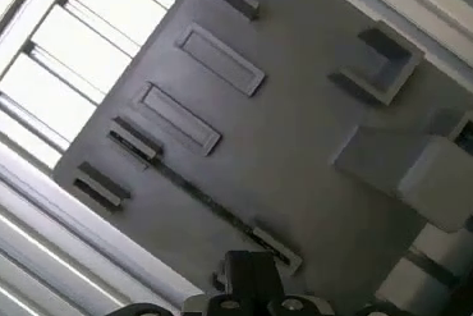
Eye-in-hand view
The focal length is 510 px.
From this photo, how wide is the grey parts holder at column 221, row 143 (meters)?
0.216
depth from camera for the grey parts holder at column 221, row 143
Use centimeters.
32.5
